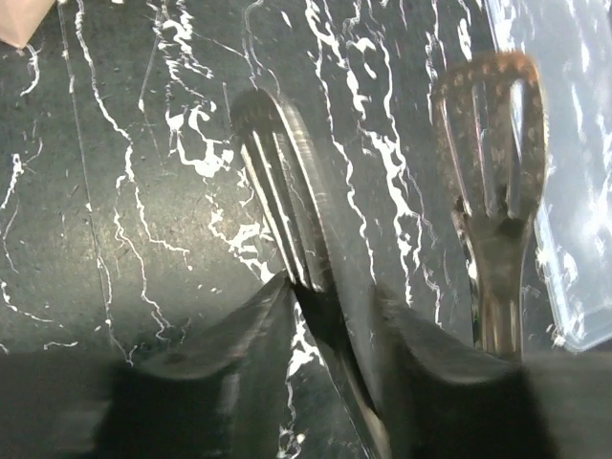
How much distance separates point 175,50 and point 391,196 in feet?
0.547

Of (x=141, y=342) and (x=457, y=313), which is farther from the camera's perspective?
(x=457, y=313)

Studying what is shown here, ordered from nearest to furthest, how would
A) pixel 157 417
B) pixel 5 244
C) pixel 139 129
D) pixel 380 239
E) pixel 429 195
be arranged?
1. pixel 157 417
2. pixel 5 244
3. pixel 139 129
4. pixel 380 239
5. pixel 429 195

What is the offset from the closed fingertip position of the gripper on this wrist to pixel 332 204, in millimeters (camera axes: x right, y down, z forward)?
(9, -37, 126)

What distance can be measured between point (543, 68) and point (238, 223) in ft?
1.129

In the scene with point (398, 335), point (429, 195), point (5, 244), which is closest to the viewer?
point (398, 335)

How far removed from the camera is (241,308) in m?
0.112

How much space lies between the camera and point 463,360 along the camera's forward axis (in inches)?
2.88

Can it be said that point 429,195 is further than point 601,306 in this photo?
No

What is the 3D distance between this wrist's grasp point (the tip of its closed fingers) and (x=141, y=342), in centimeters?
12.4

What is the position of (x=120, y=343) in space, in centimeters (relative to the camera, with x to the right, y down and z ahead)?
(-9.4, 5.8, 21.5)

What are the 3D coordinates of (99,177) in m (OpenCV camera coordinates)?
(-0.107, -0.027, 0.223)

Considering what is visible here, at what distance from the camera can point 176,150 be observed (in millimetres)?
240

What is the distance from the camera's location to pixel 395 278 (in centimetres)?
28.7

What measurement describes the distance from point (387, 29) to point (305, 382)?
26.4cm

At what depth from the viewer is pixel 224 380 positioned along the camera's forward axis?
0.069 meters

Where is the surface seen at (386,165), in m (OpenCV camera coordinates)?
(0.059, -0.046, 0.297)

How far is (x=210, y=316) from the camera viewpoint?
0.235 meters

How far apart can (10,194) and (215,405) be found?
7.71 inches

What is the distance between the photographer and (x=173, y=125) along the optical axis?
0.242m

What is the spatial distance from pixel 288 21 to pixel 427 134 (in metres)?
0.131

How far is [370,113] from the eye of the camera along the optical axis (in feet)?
0.977

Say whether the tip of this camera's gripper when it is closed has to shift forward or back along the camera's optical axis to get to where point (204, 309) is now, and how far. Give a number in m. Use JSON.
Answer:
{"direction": "forward", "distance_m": 0.085}

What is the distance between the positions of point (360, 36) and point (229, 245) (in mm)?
183

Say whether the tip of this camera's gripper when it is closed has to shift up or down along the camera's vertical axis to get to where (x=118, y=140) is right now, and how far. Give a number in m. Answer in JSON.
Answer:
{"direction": "up", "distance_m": 0.068}

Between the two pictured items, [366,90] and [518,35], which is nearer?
[366,90]

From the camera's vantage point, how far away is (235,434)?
0.075m
